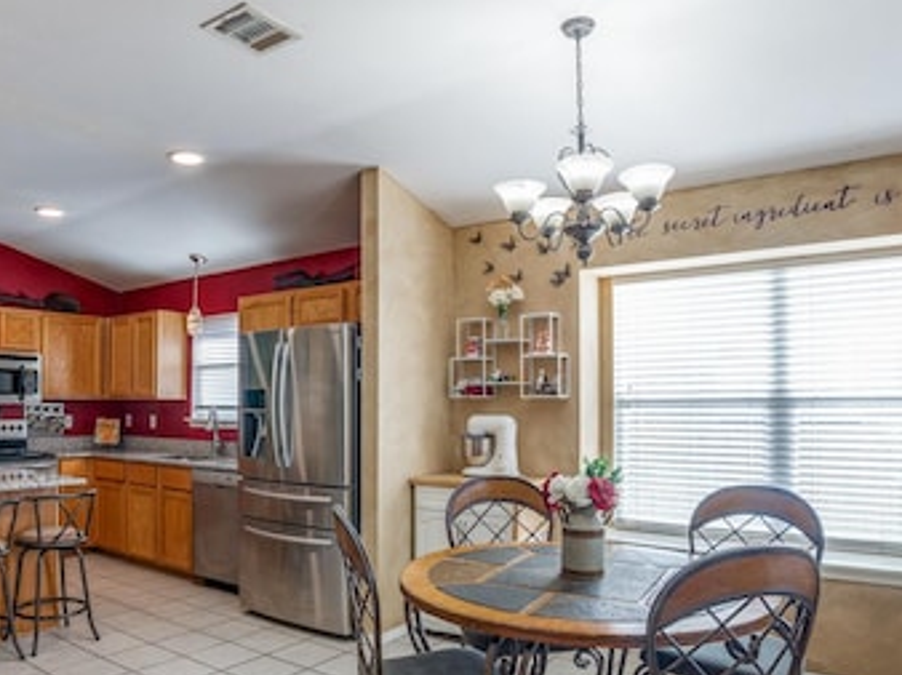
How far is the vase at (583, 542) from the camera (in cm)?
251.6
